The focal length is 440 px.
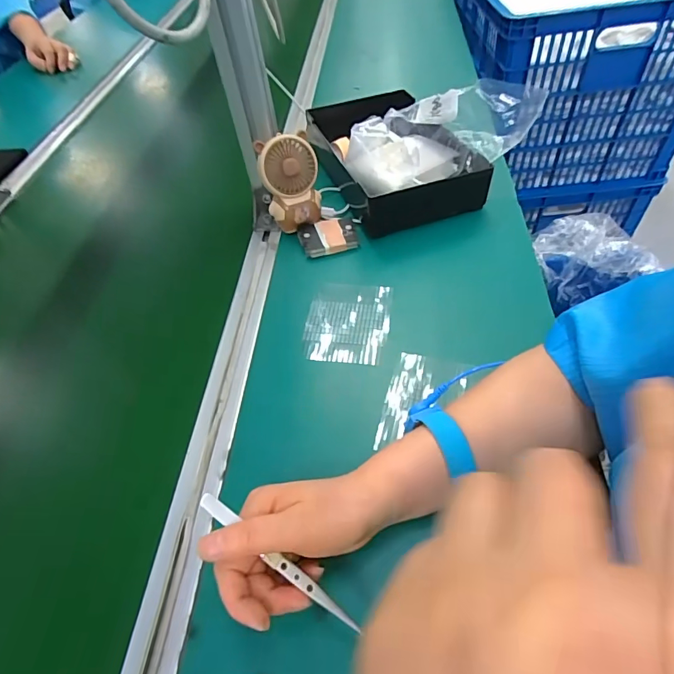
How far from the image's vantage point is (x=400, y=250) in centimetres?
52.9

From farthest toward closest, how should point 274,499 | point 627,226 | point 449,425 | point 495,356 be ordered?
point 627,226 → point 495,356 → point 449,425 → point 274,499

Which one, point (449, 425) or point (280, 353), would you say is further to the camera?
point (280, 353)

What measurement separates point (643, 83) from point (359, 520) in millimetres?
1106

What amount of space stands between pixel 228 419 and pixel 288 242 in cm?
24.6

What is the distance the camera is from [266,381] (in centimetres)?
42.2

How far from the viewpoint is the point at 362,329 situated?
45.5cm

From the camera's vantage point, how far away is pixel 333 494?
0.285m

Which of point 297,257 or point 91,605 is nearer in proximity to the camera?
point 297,257

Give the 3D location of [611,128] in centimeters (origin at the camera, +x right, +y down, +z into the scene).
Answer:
(61.8, -46.9, 100.0)

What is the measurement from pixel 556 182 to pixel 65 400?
115.3 cm

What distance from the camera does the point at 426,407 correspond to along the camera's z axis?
342mm

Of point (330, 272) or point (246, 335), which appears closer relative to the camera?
point (246, 335)

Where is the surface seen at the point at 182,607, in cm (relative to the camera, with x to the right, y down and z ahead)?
(-10.8, 18.8, 30.9)

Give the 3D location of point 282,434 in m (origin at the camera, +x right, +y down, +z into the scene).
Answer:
(-0.048, 0.087, 0.393)

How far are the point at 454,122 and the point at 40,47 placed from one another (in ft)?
3.052

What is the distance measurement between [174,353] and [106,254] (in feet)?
0.626

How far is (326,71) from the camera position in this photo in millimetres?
1479

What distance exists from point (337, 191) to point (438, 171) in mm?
134

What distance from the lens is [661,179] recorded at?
3.546 ft

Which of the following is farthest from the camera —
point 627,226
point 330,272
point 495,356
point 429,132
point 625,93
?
point 627,226

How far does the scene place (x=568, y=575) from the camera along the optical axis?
8.0cm

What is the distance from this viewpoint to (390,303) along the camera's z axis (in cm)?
47.4
